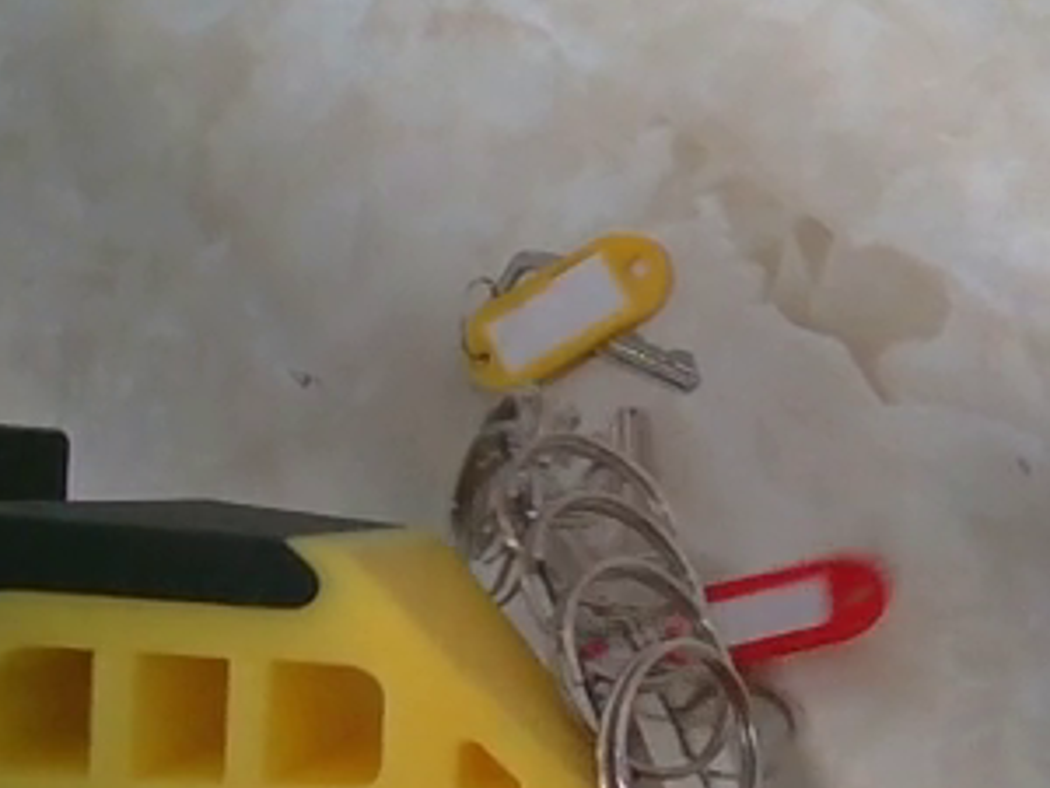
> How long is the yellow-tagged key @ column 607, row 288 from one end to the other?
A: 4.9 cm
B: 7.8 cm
A
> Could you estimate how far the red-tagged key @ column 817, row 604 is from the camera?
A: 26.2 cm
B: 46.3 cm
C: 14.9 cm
A
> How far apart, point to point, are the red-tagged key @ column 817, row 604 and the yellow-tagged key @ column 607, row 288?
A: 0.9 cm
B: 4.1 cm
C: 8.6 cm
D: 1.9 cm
C
